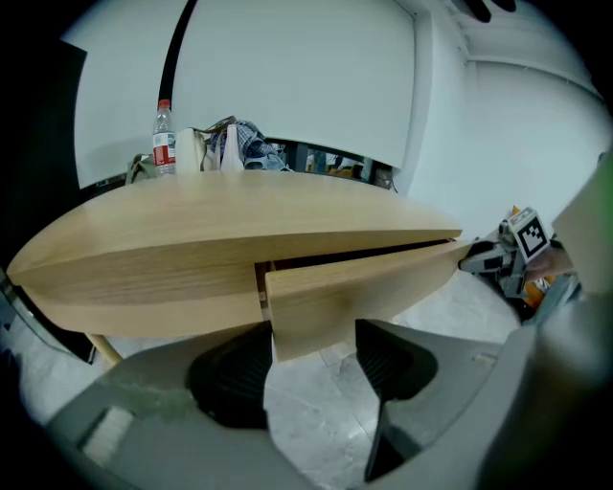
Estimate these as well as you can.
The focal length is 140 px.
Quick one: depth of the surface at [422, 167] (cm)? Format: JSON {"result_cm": 97.8}
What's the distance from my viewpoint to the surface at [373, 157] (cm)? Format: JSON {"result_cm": 94.3}
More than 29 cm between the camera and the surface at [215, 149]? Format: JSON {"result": true}
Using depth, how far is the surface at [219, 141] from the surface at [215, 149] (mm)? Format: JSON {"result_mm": 68}
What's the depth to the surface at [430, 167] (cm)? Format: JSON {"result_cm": 101.4}
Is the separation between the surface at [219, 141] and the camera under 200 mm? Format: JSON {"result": false}
